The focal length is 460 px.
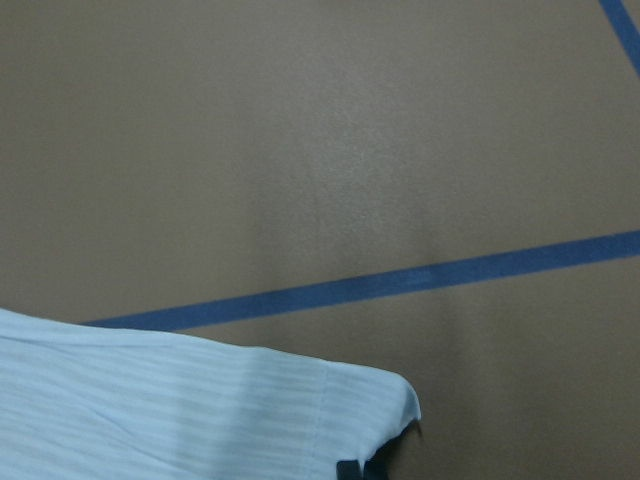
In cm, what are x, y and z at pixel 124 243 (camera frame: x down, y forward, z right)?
(0.2, 21.3, -9.1)

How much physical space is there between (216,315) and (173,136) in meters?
0.098

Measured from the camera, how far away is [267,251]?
200 mm

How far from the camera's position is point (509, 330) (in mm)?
173

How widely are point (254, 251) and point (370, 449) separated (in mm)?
91

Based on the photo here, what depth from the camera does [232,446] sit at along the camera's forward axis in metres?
0.169

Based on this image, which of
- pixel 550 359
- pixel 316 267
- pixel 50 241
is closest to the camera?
pixel 550 359

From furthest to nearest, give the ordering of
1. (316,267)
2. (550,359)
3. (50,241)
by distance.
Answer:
(50,241)
(316,267)
(550,359)

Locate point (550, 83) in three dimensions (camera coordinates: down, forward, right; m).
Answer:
(-0.072, 0.214, 0.106)

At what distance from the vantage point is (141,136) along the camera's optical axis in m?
0.236

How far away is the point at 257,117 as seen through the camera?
0.757ft

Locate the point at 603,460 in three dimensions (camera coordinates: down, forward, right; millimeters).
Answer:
(74, 153, 94)

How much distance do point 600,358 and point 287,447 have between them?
4.60 inches

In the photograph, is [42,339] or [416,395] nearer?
[416,395]

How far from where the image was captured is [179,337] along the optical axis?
0.189 meters

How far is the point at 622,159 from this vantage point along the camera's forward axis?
0.194 meters

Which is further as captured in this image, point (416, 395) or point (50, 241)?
point (50, 241)

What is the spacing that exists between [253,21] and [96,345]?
0.611 ft

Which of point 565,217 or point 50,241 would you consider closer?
point 565,217

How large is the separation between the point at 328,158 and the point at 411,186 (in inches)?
1.61

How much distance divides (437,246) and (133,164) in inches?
5.99

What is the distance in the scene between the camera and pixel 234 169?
0.723 feet

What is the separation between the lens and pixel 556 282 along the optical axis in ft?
0.584
